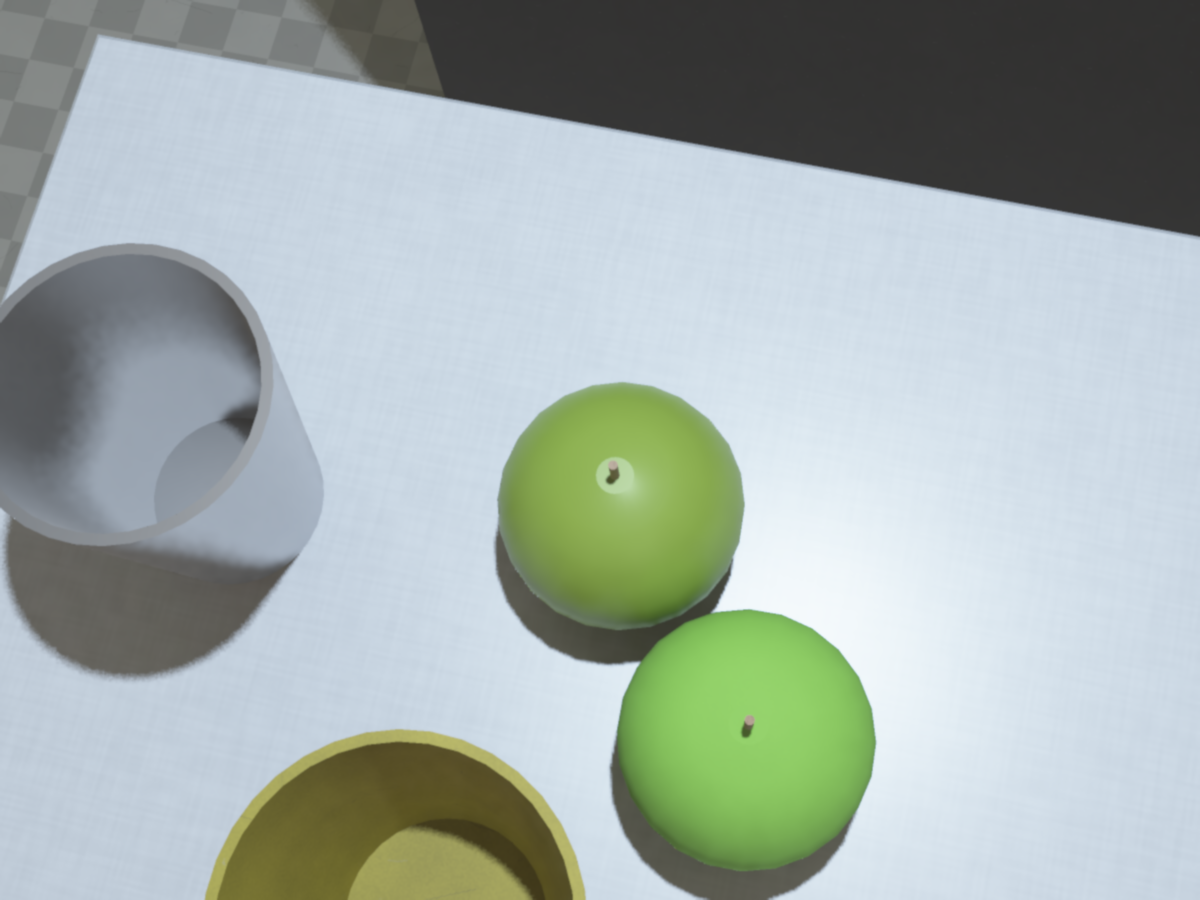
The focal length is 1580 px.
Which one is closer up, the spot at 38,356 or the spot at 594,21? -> the spot at 38,356
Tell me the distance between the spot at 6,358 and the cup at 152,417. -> around 7.2 centimetres
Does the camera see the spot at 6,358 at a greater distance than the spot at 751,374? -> nope
